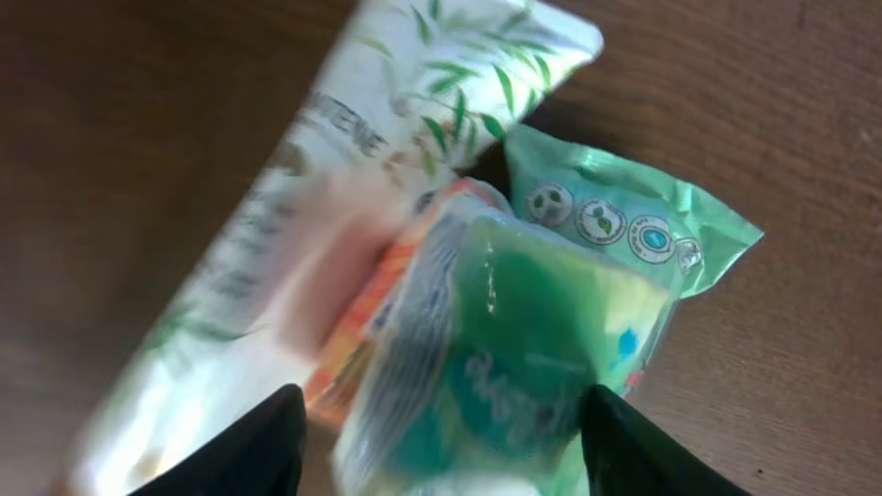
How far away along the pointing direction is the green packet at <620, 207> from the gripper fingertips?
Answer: roughly 46 millimetres
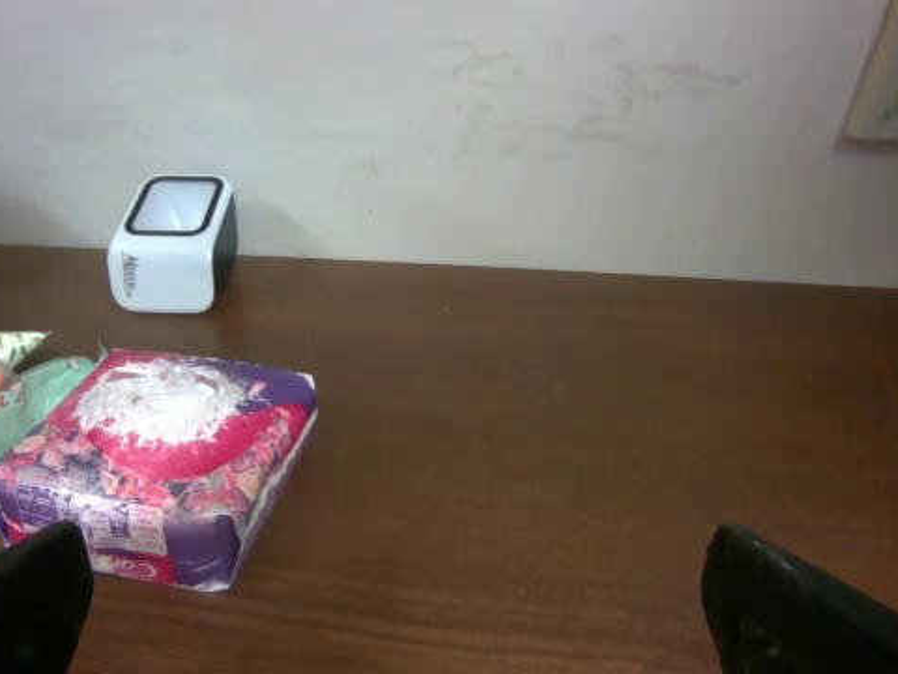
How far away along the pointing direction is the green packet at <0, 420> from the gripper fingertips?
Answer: roughly 208 millimetres
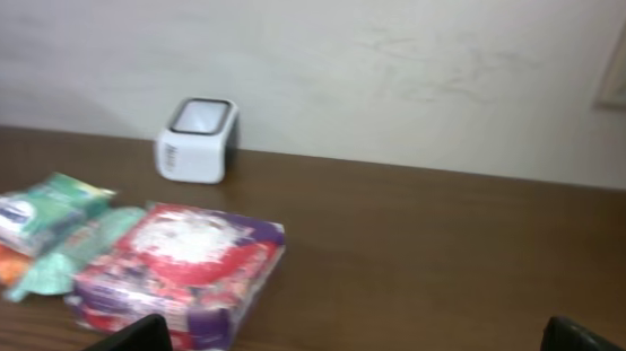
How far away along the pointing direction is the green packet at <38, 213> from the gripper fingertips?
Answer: roughly 228 millimetres
